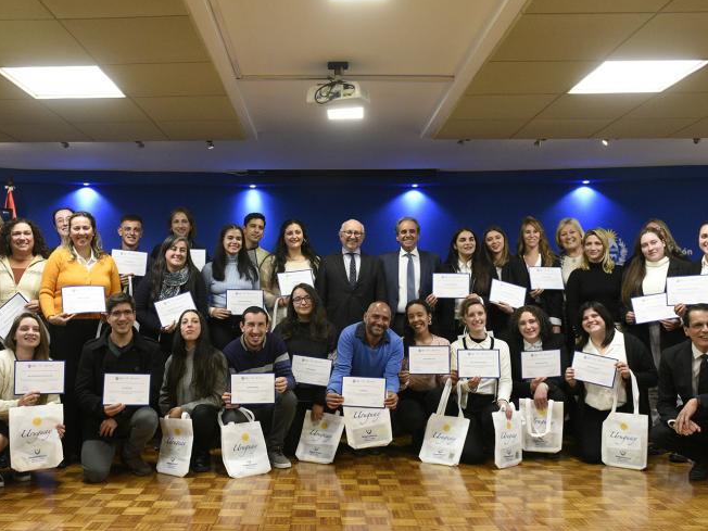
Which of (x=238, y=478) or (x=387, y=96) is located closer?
(x=238, y=478)

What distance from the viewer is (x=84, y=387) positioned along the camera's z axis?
4.29 metres

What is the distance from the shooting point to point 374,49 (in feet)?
16.9

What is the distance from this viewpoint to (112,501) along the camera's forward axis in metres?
3.73

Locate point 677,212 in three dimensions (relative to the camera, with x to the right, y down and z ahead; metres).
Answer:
(4.75, -0.78, 10.60)

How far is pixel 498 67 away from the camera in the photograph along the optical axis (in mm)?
4945

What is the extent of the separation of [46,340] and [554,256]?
397 centimetres

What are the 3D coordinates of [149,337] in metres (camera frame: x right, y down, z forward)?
(-1.56, 0.55, 5.12)

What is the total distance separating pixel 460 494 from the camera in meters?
3.99

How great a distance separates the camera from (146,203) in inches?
402

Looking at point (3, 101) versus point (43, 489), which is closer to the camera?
point (43, 489)

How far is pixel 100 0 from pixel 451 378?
10.5ft

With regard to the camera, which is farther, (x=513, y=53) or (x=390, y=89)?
(x=390, y=89)

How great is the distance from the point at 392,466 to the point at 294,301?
53.1 inches

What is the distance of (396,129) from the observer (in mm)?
7828

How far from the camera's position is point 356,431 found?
4.68m

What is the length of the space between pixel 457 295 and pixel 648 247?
1.42 metres

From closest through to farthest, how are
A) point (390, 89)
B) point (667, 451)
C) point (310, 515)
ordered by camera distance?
point (310, 515) < point (667, 451) < point (390, 89)

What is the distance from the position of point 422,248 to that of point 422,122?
3254mm

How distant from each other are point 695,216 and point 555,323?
6.30 metres

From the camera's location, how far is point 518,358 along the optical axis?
16.8ft

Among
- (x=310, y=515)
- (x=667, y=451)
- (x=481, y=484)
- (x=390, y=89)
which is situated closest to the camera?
(x=310, y=515)

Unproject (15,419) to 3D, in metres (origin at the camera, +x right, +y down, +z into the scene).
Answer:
(-1.98, 0.90, 3.87)
